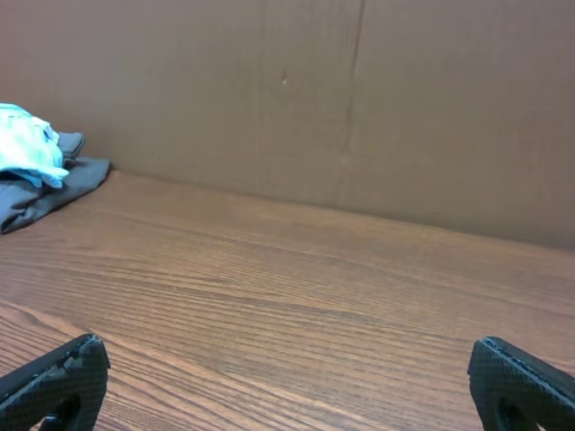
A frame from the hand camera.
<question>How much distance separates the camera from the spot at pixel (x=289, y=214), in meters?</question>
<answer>Approximately 0.623m.</answer>
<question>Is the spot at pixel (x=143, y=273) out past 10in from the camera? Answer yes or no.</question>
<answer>yes</answer>
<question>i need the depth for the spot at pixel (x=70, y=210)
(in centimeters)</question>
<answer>Roughly 59.4cm from the viewpoint.</answer>
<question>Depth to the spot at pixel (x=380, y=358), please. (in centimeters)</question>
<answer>35.1cm, roughly.</answer>
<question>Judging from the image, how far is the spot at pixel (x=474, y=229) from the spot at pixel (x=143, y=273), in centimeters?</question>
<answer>Somewhere around 47.7cm.</answer>
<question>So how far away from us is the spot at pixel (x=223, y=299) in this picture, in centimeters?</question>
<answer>The camera is 41.8cm from the spot at pixel (x=223, y=299).</answer>
